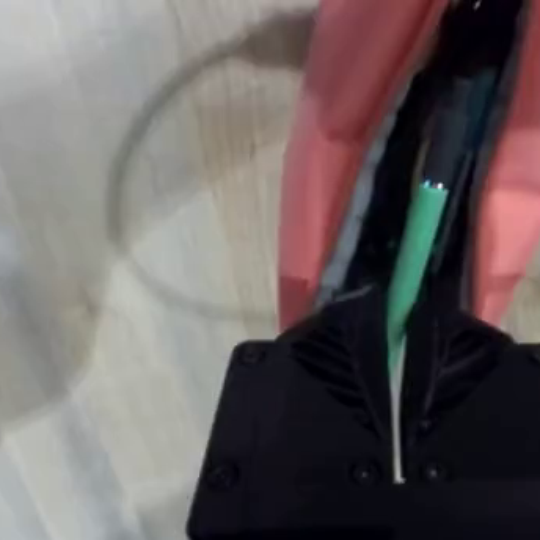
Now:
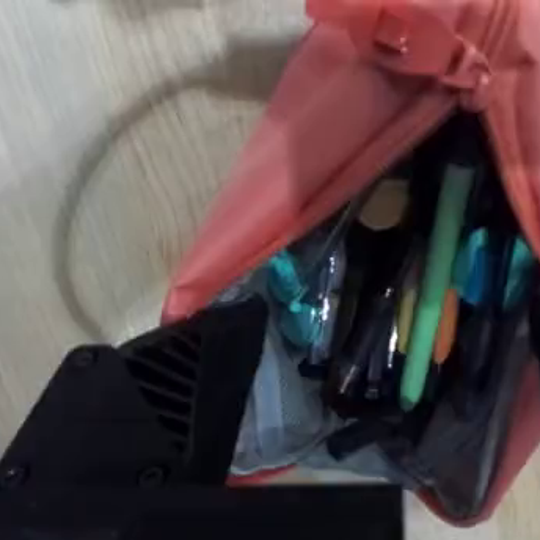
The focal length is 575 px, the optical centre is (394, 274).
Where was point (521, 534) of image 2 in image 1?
hidden
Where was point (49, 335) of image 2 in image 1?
[85, 185]
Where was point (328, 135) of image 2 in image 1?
out of view
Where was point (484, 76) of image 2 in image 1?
out of view
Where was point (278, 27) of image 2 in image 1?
out of view
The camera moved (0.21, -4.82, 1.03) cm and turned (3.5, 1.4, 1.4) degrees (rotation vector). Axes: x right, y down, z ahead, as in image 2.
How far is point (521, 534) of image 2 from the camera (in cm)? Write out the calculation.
Same point in image 1: hidden, so can't triangulate
Depth by eye ≈ 31.7 cm
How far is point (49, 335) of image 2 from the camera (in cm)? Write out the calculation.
Same point in image 1: (85, 185)
Lens distortion: small
With the camera's turn undone = (85, 185) rotated by (-3.5, -1.4, -1.4) degrees = (67, 227)
Parallax in y = 227 - 335 = -108 px
Pixels from centre = 227 - 274 = -47 px
Depth = (focal length · move down - pixels from centre · move ahead) / parallax = (575 · (-4.82) - (-47) · 1.03) / (-108) = (-2771.5 - (-48.41)) / (-108) = -2723.09 / (-108) = 25.2 cm
